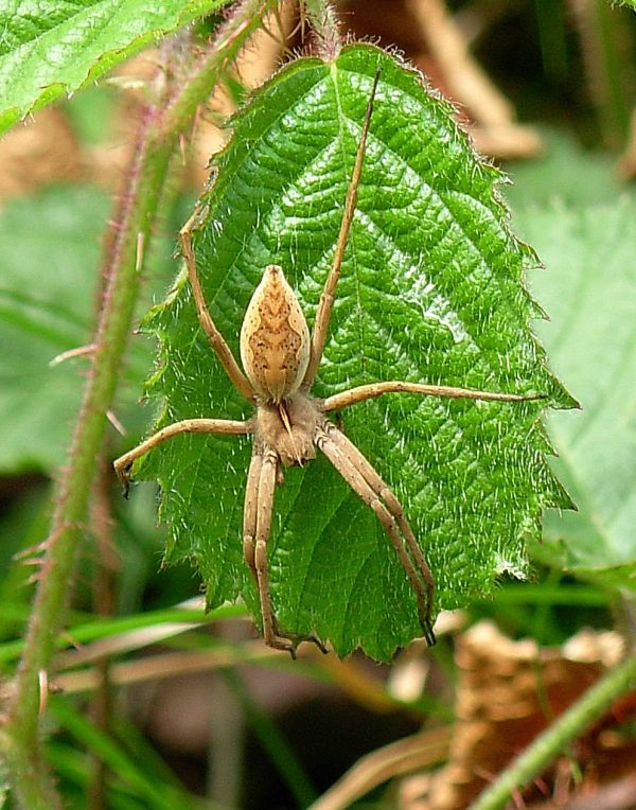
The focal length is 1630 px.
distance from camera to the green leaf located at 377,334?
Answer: about 11.1 centimetres
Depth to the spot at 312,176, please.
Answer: about 11.1 centimetres
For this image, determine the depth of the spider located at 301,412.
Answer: about 11.9 centimetres
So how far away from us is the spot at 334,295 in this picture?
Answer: about 11.2 centimetres
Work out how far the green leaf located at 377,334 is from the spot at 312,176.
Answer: about 1.2 centimetres
